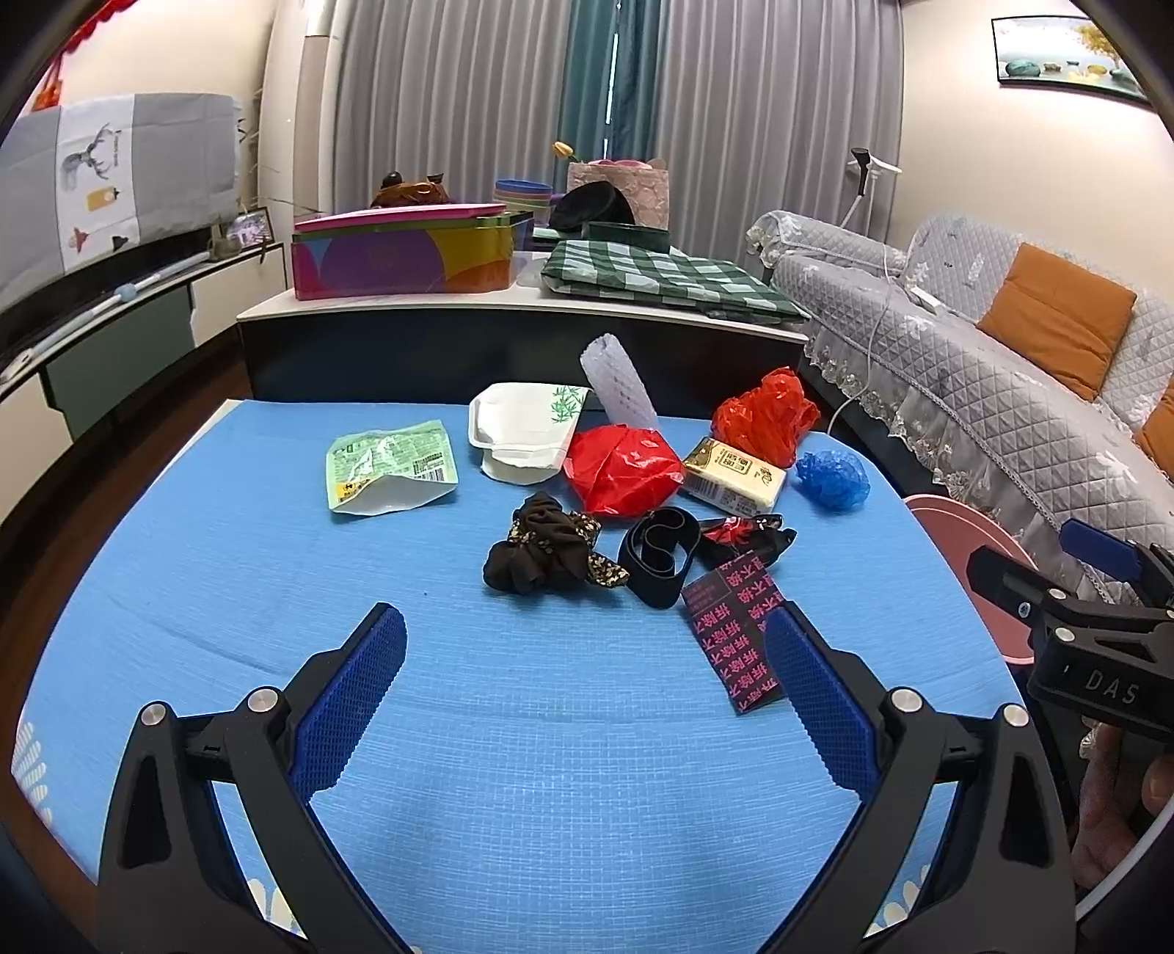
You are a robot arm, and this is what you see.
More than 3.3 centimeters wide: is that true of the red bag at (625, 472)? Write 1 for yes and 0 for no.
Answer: 1
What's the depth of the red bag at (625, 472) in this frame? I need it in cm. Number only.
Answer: 29.8
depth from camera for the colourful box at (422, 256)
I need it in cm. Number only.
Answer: 36.9
